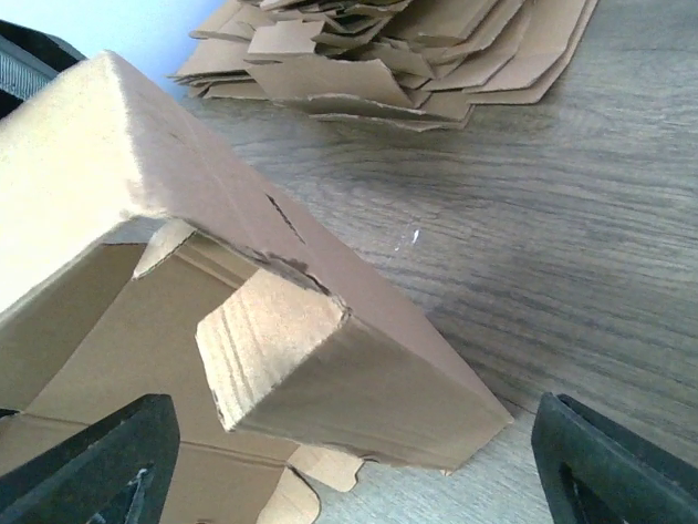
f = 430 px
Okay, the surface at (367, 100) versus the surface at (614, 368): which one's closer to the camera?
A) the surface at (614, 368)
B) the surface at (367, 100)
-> A
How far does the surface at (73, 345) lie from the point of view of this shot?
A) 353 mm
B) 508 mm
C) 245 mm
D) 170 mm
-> D
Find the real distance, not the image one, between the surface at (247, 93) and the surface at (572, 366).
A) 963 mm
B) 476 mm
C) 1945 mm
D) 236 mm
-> B
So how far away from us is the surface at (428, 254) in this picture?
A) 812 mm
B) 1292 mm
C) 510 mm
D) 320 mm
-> D
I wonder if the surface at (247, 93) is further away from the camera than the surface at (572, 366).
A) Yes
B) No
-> A
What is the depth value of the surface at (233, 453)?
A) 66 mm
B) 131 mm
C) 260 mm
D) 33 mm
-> C
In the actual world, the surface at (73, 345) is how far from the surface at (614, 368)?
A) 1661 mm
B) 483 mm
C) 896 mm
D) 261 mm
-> D
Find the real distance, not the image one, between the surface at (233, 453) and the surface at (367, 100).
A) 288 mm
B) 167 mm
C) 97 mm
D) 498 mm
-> A
